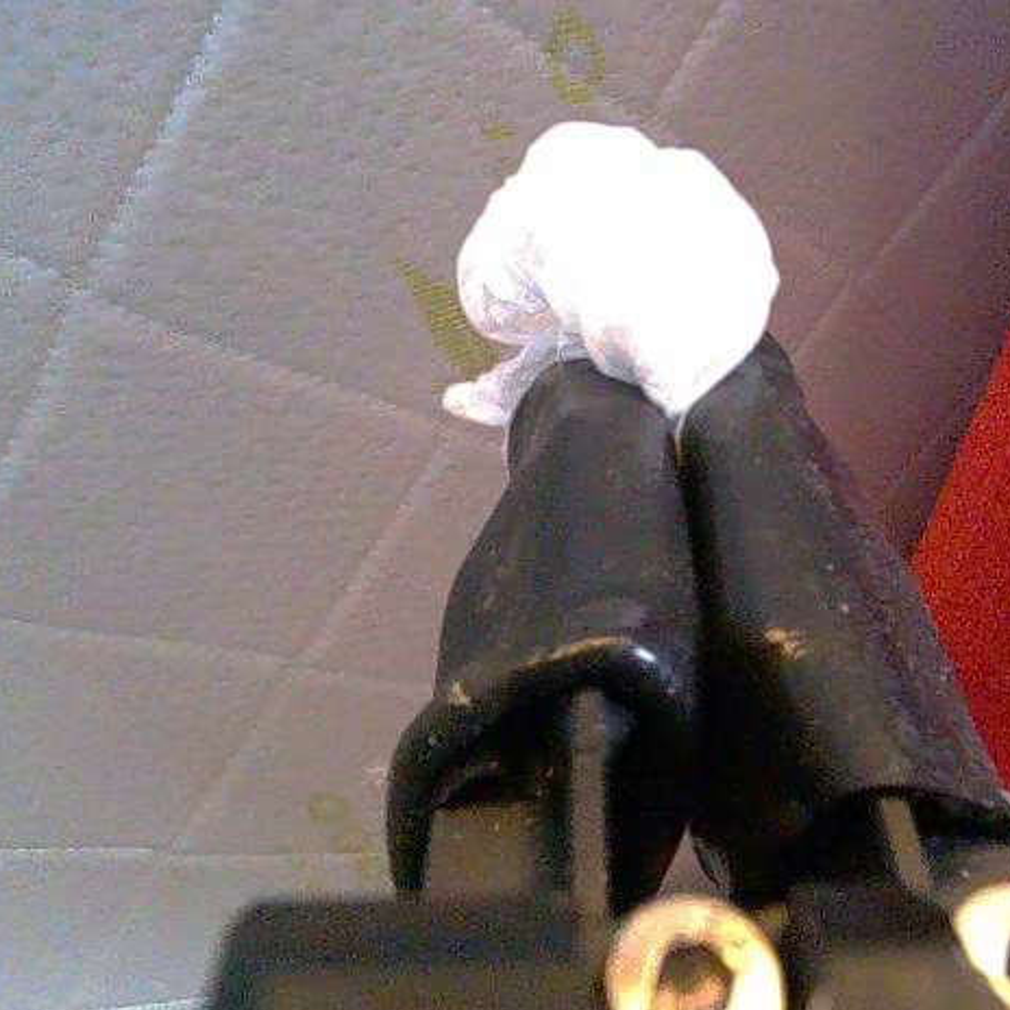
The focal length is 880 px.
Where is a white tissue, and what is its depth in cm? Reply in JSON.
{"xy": [619, 255], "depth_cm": 7.4}
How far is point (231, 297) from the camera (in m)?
0.21
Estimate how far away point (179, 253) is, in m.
0.20
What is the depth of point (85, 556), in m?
0.23
